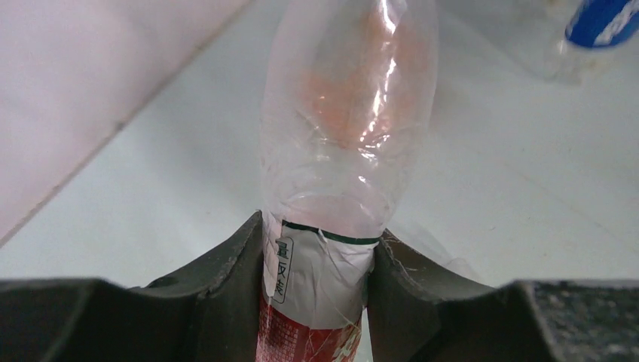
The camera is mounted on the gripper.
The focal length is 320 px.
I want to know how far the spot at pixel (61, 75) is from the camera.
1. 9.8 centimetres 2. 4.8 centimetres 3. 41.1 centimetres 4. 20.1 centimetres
3
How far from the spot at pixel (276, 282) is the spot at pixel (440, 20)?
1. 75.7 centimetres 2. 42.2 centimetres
2
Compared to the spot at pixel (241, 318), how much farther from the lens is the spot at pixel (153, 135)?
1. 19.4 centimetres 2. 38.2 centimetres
2
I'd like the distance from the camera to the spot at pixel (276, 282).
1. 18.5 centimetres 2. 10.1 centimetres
2
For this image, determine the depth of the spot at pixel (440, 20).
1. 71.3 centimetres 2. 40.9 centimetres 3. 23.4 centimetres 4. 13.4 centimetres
2
